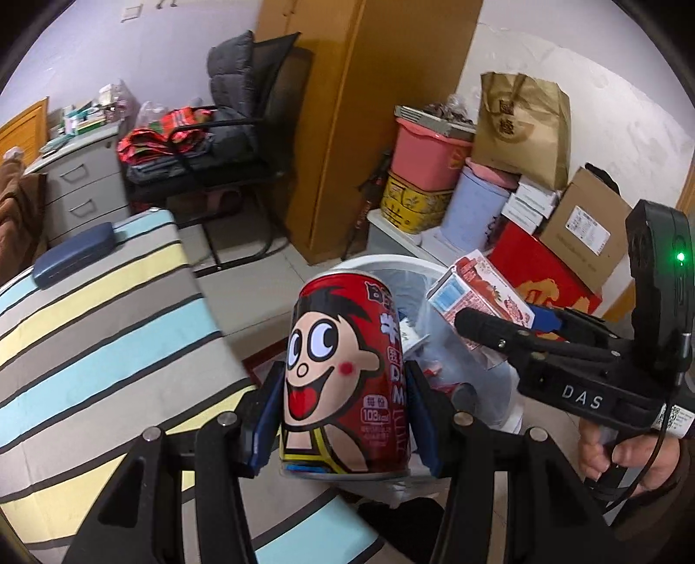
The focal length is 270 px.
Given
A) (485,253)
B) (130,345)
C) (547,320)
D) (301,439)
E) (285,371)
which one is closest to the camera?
(301,439)

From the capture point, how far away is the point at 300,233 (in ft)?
3.203

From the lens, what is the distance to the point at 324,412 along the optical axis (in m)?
0.078

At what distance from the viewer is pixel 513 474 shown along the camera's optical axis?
0.188ft

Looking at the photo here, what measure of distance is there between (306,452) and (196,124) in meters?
0.730

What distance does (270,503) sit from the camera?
0.129 metres

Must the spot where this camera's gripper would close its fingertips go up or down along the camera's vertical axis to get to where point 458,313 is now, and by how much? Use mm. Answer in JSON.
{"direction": "up", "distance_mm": 26}

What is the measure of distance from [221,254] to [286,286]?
31.7 cm

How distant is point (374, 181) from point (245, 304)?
2.029ft

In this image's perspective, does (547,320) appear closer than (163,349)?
Yes

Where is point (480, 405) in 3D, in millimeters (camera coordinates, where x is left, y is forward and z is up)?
(-150, 247, -117)

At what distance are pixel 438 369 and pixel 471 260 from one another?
220 millimetres

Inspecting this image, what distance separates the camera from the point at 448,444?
66 millimetres

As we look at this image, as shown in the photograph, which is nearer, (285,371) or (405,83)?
(285,371)

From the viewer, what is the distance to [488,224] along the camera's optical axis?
2.394 feet

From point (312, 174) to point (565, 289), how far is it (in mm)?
857

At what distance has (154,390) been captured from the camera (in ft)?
0.522

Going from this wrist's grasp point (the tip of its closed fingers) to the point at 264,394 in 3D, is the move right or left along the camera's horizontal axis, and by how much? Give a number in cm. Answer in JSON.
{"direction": "left", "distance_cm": 2.8}

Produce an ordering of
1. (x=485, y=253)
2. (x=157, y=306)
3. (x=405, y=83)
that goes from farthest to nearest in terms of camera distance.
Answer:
1. (x=485, y=253)
2. (x=405, y=83)
3. (x=157, y=306)

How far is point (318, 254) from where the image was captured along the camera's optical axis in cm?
100.9

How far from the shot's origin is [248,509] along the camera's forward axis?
0.122 m

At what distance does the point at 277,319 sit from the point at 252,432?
78.8 centimetres

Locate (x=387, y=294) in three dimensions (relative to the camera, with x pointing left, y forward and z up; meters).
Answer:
(-0.019, 0.114, 0.002)

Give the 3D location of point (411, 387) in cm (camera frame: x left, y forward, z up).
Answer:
(-2.6, 9.5, -3.4)

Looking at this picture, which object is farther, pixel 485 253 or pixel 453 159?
pixel 485 253

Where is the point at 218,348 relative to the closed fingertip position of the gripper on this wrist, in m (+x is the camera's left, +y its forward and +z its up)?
(0.102, 0.069, -0.006)

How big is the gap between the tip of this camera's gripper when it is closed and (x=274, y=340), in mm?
691
